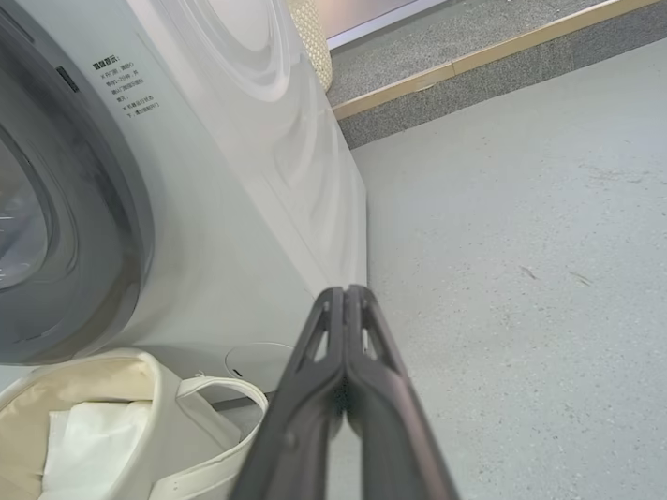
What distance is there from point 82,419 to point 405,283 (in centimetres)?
44.5

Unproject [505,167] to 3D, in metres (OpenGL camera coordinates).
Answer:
(0.294, 0.143, -0.775)

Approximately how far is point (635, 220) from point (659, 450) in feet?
0.994

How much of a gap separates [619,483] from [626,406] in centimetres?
7.9

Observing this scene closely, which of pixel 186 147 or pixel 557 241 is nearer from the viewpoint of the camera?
pixel 186 147

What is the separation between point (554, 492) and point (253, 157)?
0.438 m

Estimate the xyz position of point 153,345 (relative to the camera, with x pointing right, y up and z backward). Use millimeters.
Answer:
(-208, -110, -539)

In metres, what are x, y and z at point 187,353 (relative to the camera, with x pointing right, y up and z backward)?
(-0.170, -0.120, -0.547)

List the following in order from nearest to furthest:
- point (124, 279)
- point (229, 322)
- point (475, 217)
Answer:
point (124, 279), point (229, 322), point (475, 217)

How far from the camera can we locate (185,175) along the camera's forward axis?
1.266 ft

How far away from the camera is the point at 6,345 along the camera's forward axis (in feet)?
1.543

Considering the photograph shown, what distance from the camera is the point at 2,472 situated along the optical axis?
52.9cm

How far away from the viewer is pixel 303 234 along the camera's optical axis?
0.501 meters

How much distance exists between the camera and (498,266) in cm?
64.7

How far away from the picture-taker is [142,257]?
43.3 centimetres

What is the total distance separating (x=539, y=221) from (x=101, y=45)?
59.5 centimetres

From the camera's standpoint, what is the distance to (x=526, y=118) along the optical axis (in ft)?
2.750

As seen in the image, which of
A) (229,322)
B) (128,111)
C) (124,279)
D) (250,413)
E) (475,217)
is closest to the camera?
(128,111)

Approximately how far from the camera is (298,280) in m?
0.470

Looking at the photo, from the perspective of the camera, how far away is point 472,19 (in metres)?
0.959

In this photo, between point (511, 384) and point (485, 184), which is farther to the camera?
point (485, 184)

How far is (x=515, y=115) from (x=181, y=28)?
0.685m

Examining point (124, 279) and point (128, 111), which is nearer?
point (128, 111)
